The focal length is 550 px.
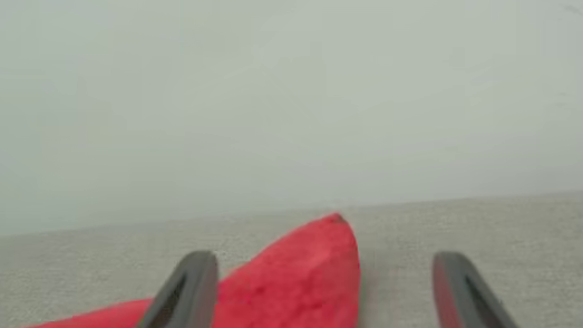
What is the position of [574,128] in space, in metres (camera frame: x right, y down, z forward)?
(0.269, -0.034, 0.510)

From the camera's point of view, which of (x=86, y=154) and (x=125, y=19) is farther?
(x=86, y=154)

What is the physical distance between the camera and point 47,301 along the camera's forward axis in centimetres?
35.2

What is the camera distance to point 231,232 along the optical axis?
40.8 cm

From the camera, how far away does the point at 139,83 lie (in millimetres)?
591

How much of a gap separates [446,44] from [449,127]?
0.08 metres

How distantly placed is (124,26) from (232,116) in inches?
5.39

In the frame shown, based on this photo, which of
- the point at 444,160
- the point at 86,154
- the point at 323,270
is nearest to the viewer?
the point at 323,270

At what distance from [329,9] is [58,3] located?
0.27 metres

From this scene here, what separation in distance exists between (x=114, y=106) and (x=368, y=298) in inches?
16.55

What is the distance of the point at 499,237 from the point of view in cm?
32.7

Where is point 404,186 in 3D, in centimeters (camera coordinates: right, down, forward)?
(11.8, 2.4, 57.1)

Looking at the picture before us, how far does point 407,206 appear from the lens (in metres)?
0.40

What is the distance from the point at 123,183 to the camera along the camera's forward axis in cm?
64.6

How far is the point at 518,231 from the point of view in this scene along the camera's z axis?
328 millimetres

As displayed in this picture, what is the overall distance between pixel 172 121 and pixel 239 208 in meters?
0.12

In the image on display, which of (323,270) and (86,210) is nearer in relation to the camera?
(323,270)

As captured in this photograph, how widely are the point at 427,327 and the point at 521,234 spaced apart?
109 millimetres

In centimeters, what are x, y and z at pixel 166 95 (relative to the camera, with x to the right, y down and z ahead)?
(-13.0, -7.1, 59.1)

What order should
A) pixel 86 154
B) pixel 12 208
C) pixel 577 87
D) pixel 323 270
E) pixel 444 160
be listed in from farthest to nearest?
pixel 12 208
pixel 86 154
pixel 444 160
pixel 577 87
pixel 323 270

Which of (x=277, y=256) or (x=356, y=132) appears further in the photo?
(x=356, y=132)

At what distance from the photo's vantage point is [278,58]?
55.0 centimetres

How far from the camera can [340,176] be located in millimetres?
583
